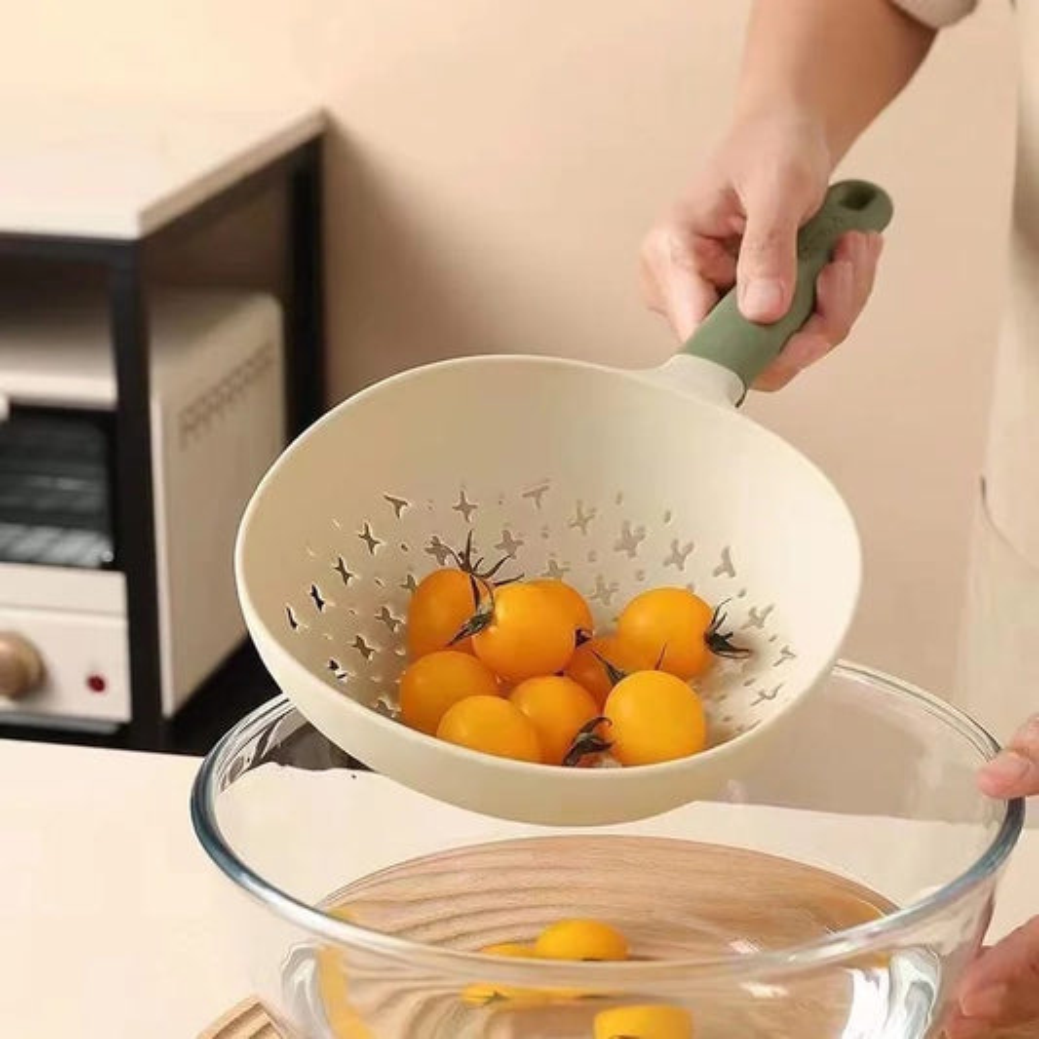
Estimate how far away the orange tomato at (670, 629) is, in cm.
60.7
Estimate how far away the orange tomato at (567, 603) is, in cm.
60.9
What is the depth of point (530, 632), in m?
0.592
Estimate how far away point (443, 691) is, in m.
0.584
